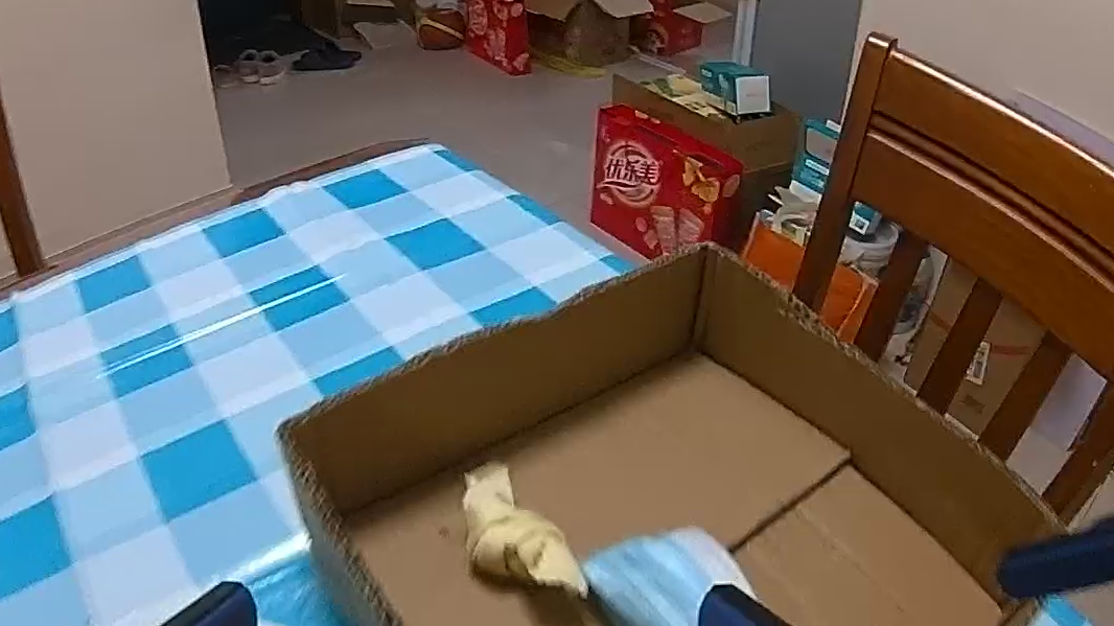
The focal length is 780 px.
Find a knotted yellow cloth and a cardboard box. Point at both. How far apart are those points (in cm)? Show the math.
Knotted yellow cloth: at (513, 545), depth ≈ 32.0 cm
Cardboard box: at (681, 393), depth ≈ 42.5 cm
Difference across the image ≈ 11.9 cm
Depth difference = 42.5 - 32.0 = 10.5 cm
Distance = sqrt(difference across the image^2 + depth difference^2) = sqrt(11.9^2 + 10.5^2) = 15.9 cm
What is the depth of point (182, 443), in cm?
42.5
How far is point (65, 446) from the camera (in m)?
0.42
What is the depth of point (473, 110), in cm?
273.0
